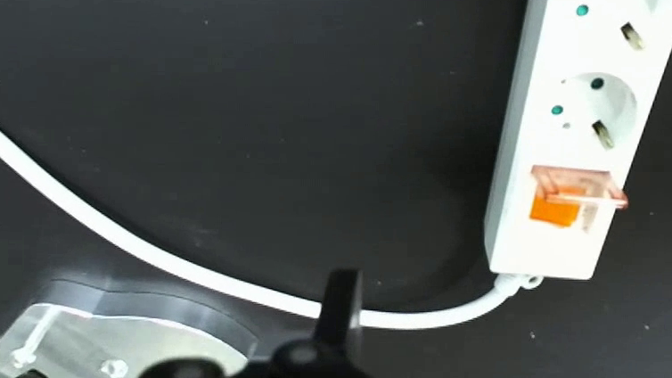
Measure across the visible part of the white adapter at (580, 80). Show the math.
Actual span: about 5.4 cm
Endpoints: (516, 67), (654, 96)
Span in the image = sqrt((654 - 516)^2 + (96 - 67)^2) = 141 px
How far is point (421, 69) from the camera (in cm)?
28.7
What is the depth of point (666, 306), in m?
0.370
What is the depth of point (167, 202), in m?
0.335
